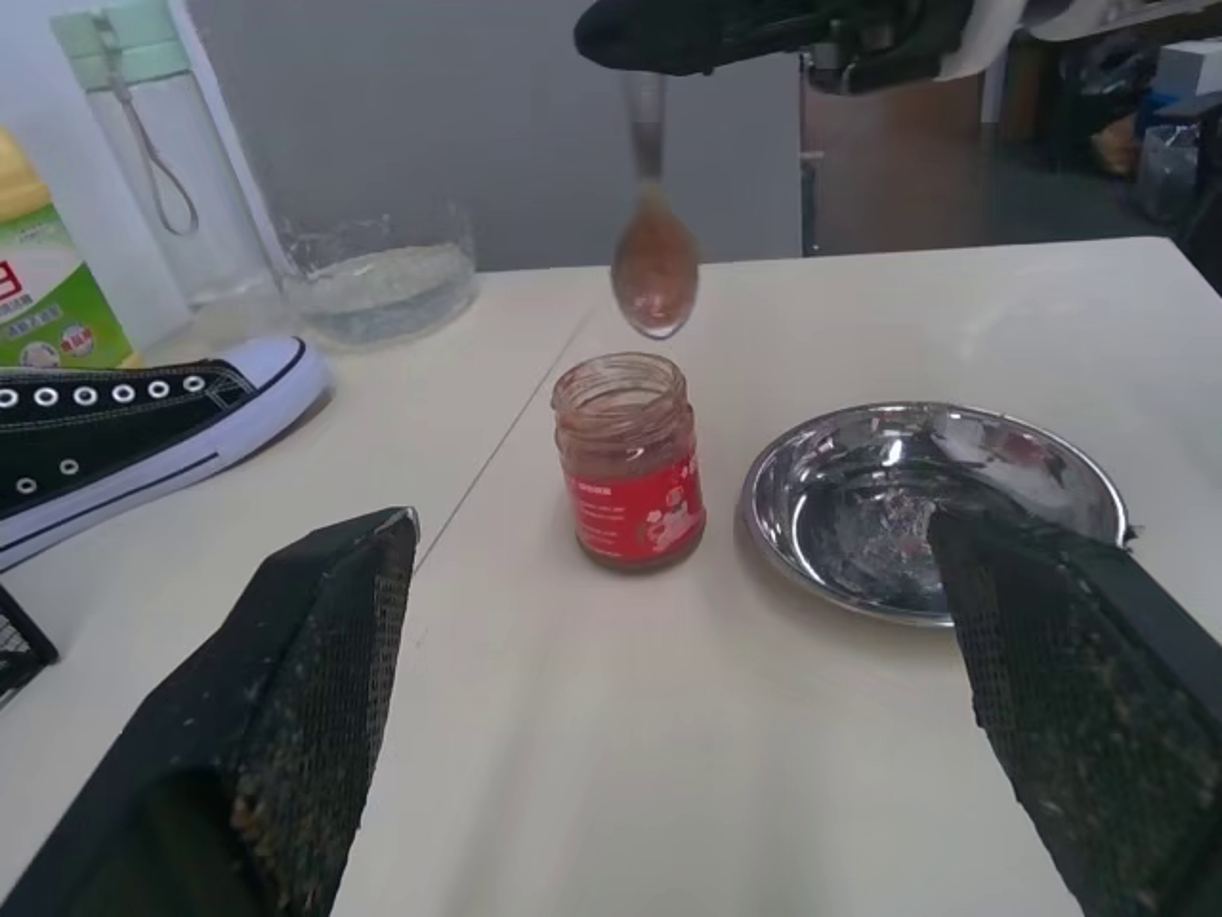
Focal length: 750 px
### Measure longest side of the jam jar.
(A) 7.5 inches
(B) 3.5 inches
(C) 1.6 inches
B

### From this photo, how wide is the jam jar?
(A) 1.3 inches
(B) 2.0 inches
B

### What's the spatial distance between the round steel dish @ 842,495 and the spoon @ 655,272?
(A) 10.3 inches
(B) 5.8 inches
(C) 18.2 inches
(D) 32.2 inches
B

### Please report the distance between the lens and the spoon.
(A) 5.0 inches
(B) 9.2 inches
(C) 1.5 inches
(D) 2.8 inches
B

